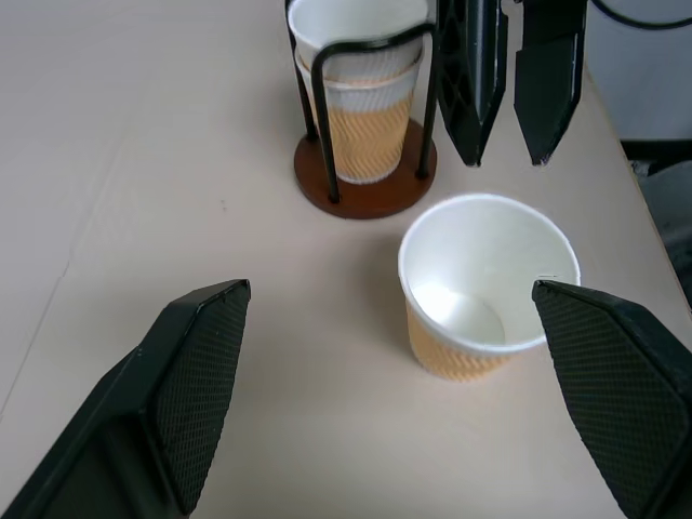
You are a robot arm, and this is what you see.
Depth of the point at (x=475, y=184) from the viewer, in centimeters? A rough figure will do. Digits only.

30

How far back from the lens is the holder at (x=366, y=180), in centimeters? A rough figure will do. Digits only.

29

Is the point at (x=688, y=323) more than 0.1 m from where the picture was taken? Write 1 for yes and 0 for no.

1

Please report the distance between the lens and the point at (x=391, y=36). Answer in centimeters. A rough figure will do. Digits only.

19

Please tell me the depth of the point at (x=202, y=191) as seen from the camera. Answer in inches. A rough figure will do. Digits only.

12

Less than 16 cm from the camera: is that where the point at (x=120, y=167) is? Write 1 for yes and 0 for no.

0

